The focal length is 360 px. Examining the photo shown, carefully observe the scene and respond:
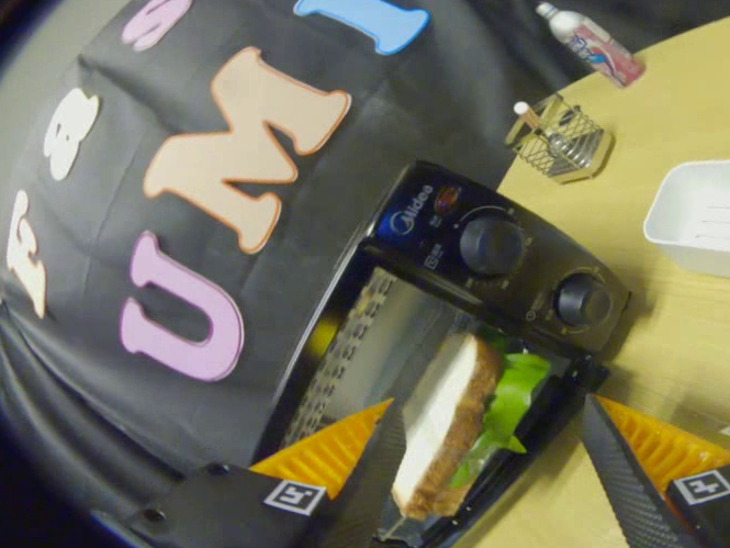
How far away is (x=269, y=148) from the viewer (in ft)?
2.086

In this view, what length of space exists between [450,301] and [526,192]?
0.442 m

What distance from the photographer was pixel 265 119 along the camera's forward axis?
624mm

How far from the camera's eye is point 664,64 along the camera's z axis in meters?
0.307

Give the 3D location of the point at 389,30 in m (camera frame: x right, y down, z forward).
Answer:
(-0.006, -0.584, 0.604)

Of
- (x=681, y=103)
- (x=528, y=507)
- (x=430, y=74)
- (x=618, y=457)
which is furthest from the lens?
(x=430, y=74)

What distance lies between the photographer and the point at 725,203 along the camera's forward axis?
14.5 cm

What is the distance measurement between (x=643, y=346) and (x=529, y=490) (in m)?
0.152

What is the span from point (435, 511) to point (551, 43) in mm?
1019

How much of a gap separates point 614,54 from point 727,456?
0.551 metres

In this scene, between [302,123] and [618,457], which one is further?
[302,123]

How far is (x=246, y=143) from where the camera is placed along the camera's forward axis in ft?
2.063

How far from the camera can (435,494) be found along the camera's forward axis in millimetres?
180

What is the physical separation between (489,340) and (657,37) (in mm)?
956

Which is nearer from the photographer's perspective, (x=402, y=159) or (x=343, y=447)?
(x=343, y=447)

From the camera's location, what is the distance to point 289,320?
0.691 meters

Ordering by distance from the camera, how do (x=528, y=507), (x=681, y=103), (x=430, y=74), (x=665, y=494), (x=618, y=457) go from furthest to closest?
1. (x=430, y=74)
2. (x=681, y=103)
3. (x=528, y=507)
4. (x=618, y=457)
5. (x=665, y=494)

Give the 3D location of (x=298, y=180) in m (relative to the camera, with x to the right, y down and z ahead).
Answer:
(-0.135, -0.193, 0.652)

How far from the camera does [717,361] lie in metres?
0.123

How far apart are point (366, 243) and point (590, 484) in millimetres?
219

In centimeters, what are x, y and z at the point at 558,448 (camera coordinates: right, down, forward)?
(12.5, 14.9, 20.4)

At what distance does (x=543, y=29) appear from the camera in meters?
0.619
